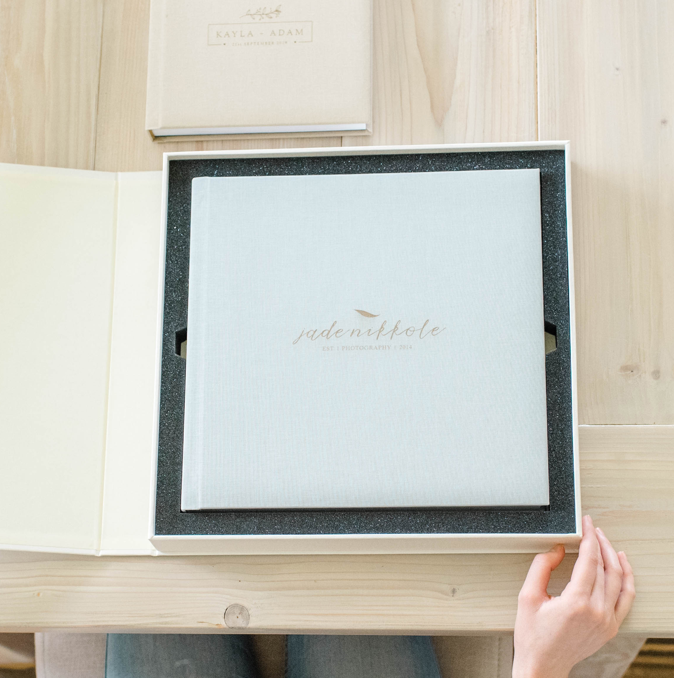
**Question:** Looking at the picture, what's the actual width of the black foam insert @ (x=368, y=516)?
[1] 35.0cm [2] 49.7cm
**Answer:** [1]

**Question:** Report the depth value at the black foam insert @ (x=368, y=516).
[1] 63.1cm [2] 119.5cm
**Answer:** [1]

